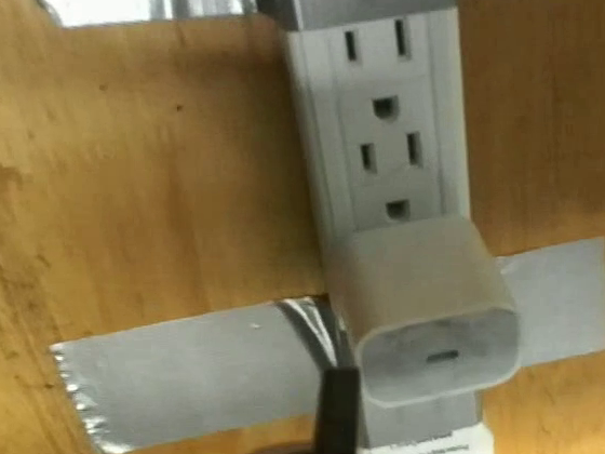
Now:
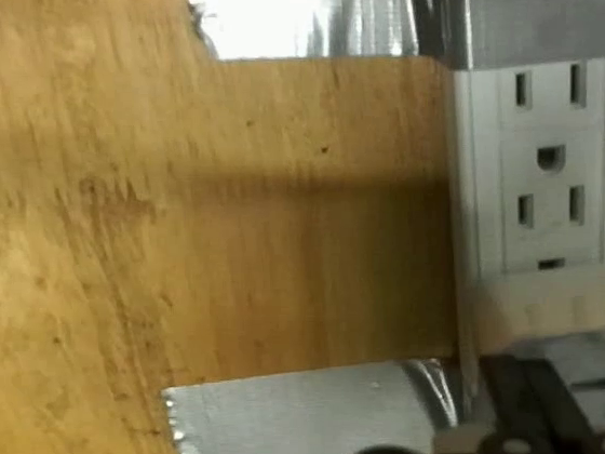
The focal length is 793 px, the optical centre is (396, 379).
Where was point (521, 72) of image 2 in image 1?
[349, 30]
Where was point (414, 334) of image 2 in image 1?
[285, 275]
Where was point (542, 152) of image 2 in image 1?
[378, 103]
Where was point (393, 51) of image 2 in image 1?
[234, 10]
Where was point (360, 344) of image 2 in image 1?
[236, 289]
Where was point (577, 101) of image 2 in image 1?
[404, 54]
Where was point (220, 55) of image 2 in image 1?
[65, 22]
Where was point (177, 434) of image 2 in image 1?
[71, 386]
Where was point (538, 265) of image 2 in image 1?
[386, 207]
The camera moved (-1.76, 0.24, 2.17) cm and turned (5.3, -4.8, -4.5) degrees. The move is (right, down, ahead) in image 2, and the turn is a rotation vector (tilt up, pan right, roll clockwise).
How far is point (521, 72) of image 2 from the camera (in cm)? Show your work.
Match in image 1: (349, 30)
Lens distortion: small
Without the rotation = (349, 30) rotated by (-5.3, 4.8, 4.5) degrees = (440, 114)
Disparity in x = 440 - 521 = -81 px
Pixels from centre = 440 - 396 = 44 px
Depth = (focal length · move right - pixels from centre · move ahead) / disparity = (793 · (-1.76) - 44 · 2.17) / (-81) = (-1395.68 - 95.48) / (-81) = -1491.16 / (-81) = 18.4 cm
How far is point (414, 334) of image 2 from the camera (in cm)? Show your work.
Match in image 1: (285, 275)
Lens distortion: small
Without the rotation = (285, 275) rotated by (-5.3, 4.8, 4.5) degrees = (358, 344)
Disparity in x = 358 - 414 = -56 px
Pixels from centre = 358 - 396 = -38 px
Depth = (focal length · move right - pixels from centre · move ahead) / disparity = (793 · (-1.76) - (-38) · 2.17) / (-56) = (-1395.68 - (-82.46)) / (-56) = -1313.22 / (-56) = 23.5 cm
